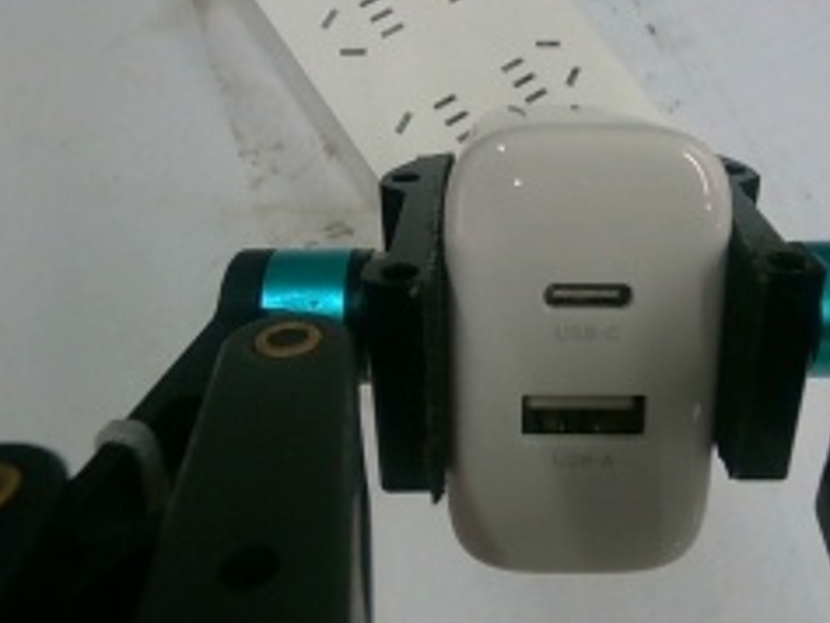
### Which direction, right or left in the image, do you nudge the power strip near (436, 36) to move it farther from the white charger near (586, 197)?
left

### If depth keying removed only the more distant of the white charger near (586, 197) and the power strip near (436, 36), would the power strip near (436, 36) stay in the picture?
no

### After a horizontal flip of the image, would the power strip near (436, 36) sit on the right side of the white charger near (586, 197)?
yes

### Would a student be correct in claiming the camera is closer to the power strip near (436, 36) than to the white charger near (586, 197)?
no

